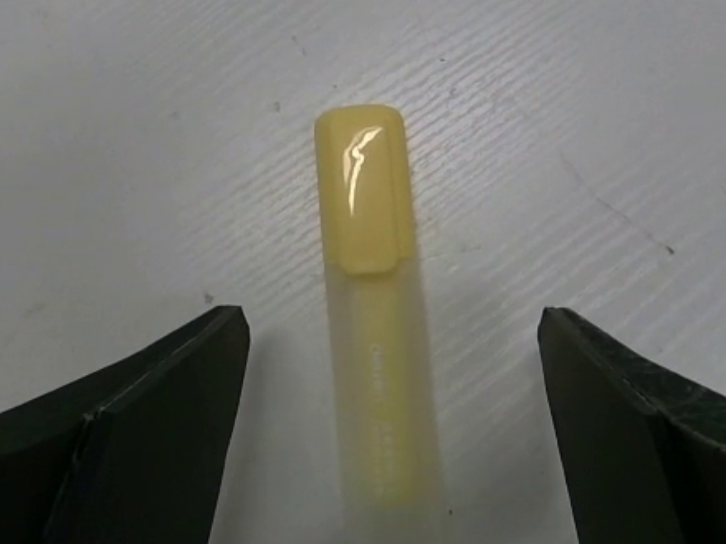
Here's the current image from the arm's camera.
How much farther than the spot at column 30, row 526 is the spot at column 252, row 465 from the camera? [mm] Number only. 97
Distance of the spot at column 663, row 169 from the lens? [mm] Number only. 167
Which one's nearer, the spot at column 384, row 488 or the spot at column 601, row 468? spot at column 601, row 468
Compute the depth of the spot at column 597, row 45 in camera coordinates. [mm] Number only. 172
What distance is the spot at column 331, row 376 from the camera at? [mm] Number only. 169
